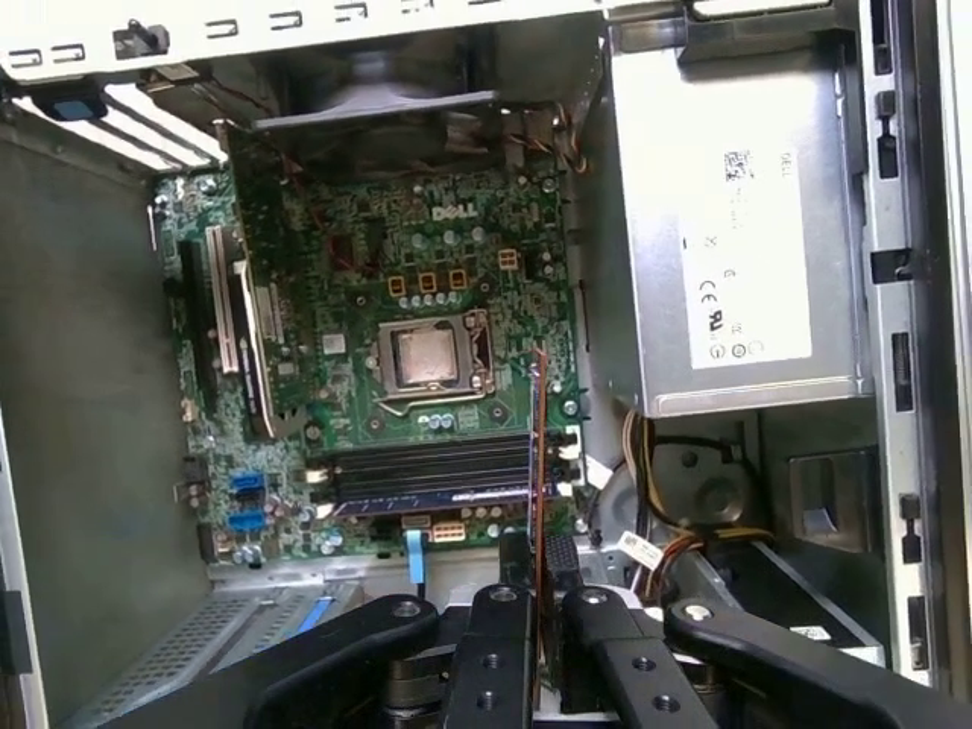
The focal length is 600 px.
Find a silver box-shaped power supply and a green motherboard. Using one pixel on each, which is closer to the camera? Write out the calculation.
Silver box-shaped power supply: at (723, 287), depth: about 21.3 cm
Green motherboard: at (403, 296), depth: about 36.0 cm
Depths: 21.3 < 36.0
Closer to the camera: silver box-shaped power supply
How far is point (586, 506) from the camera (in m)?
0.361
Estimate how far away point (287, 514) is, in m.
0.373
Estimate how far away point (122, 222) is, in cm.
33.7
